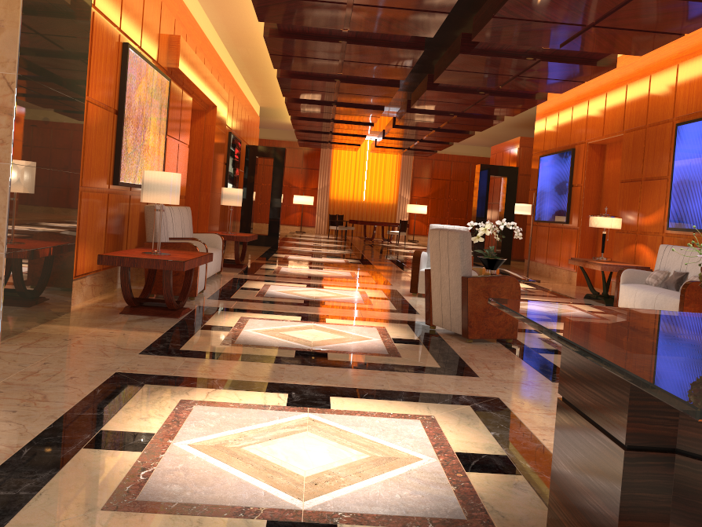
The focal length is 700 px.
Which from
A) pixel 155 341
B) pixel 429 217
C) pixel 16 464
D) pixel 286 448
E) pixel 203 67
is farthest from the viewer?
pixel 429 217

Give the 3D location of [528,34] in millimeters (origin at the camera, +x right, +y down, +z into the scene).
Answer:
(2091, -2685, 8053)

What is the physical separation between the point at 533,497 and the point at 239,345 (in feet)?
9.43

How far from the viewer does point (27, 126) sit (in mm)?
4774

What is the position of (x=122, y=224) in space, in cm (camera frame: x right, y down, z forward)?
(-248, -43, 754)

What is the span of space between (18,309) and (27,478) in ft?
8.80

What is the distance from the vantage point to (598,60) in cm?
934

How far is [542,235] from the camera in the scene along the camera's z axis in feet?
48.8

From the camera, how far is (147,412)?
11.3ft

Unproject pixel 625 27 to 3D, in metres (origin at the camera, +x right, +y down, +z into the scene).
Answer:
(2.98, -2.57, 7.45)

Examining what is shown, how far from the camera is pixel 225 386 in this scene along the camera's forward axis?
13.2ft

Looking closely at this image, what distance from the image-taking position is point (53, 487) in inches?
98.7

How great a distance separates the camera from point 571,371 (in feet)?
7.45

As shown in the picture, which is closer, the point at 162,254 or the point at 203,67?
the point at 162,254

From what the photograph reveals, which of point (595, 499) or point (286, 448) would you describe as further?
point (286, 448)

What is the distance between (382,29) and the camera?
27.3 ft

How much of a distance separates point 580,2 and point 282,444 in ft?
18.3

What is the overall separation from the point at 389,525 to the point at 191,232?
7.69 m

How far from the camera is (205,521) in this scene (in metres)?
2.34

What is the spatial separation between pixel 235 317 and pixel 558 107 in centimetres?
1033

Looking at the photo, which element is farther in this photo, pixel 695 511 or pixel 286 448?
pixel 286 448

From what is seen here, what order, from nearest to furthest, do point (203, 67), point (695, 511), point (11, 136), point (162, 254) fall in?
point (695, 511) → point (11, 136) → point (162, 254) → point (203, 67)

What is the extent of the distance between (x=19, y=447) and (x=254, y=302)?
4618 millimetres
